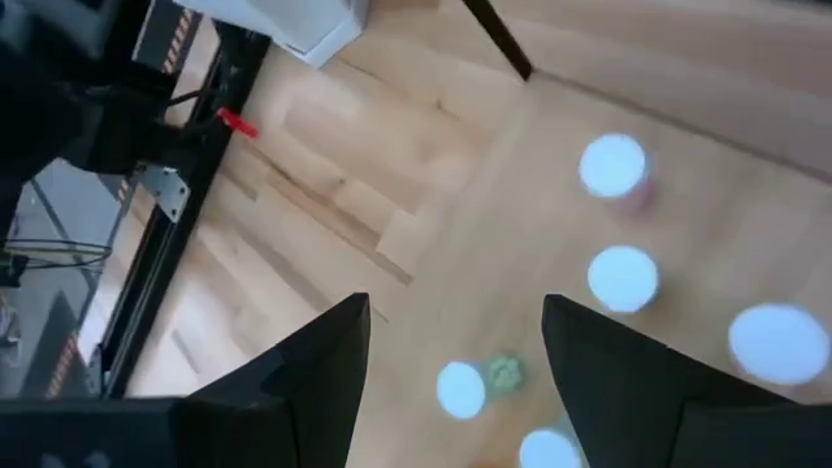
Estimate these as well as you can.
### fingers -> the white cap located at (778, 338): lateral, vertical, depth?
To get to the white cap located at (778, 338): 0.113 m to the right, 0.026 m down and 0.026 m forward.

